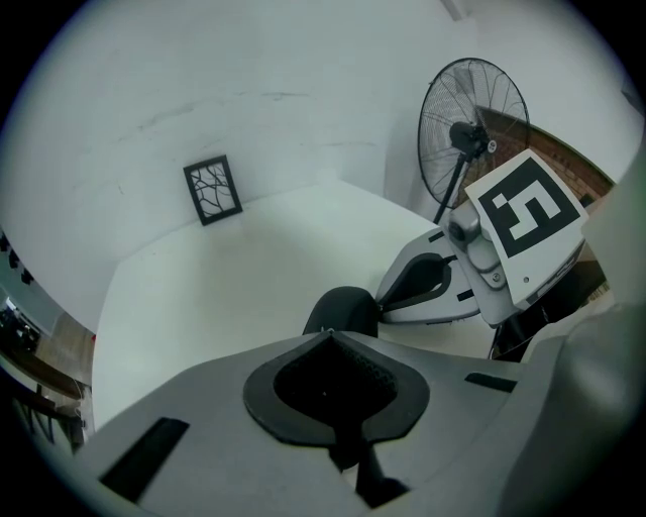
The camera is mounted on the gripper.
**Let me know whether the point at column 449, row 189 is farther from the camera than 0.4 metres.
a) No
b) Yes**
b

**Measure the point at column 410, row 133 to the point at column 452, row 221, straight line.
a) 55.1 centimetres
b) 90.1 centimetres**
b

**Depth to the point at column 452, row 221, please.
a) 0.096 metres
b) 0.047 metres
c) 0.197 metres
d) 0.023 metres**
a

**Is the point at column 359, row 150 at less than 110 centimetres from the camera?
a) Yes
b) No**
a

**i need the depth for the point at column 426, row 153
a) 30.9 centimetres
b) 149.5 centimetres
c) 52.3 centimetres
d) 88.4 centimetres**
c

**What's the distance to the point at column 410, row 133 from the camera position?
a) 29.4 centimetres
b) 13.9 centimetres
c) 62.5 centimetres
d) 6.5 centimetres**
c

